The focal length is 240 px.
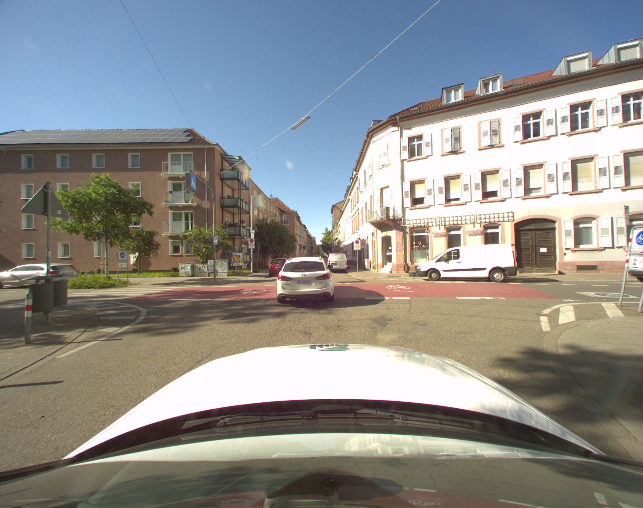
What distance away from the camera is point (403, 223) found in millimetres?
18851

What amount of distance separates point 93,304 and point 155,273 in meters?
15.5

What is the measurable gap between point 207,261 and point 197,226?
3.01 metres

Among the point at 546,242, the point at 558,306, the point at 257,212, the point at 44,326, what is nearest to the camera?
the point at 44,326

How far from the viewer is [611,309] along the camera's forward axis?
616 cm

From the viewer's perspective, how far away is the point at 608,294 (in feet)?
26.9

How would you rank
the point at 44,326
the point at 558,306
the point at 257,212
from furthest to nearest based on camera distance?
the point at 257,212
the point at 558,306
the point at 44,326

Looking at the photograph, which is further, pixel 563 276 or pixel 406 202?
pixel 406 202

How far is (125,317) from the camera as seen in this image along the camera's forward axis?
6083mm

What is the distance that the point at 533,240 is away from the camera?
16.1 metres

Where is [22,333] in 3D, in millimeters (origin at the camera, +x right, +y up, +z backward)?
(-6139, -1612, -4863)

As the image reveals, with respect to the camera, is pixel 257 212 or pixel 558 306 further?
pixel 257 212

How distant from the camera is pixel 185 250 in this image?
2321 centimetres

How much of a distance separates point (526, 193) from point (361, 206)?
15.7 metres

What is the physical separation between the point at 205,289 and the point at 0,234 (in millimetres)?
27476

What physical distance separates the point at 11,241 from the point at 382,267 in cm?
3467

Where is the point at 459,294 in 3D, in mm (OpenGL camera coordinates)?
(4683, -1466, -8451)

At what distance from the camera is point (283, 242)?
33.1 m

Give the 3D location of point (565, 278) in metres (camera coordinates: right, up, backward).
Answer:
(13.14, -1.42, -13.21)

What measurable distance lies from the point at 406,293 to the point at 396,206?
1155 centimetres

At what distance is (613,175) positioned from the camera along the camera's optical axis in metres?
14.4

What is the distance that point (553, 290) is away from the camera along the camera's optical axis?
9126mm

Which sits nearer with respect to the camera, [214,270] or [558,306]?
[558,306]
